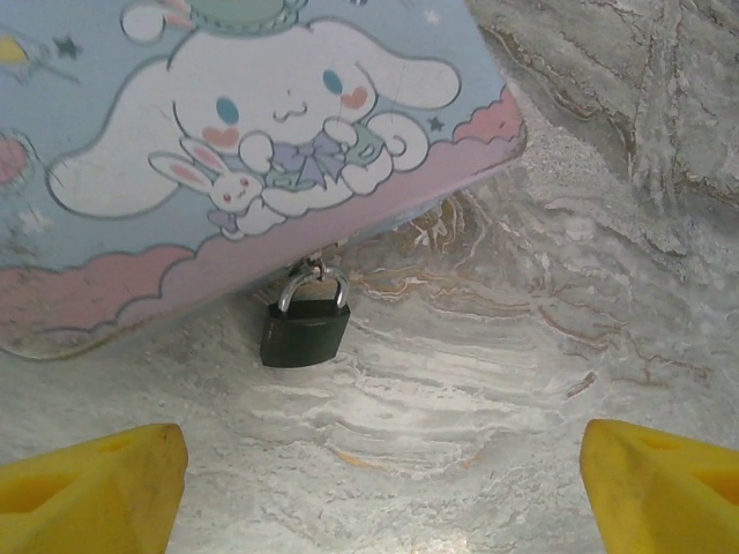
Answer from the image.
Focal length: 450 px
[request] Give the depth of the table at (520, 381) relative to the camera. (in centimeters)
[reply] 23.6 cm
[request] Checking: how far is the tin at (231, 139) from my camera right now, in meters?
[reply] 0.127 m
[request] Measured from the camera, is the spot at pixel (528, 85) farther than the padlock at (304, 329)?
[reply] yes
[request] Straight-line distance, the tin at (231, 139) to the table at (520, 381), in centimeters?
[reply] 18.4 cm
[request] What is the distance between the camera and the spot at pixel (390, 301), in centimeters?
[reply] 21.6 cm
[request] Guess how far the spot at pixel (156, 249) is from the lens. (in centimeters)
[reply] 11.6 cm
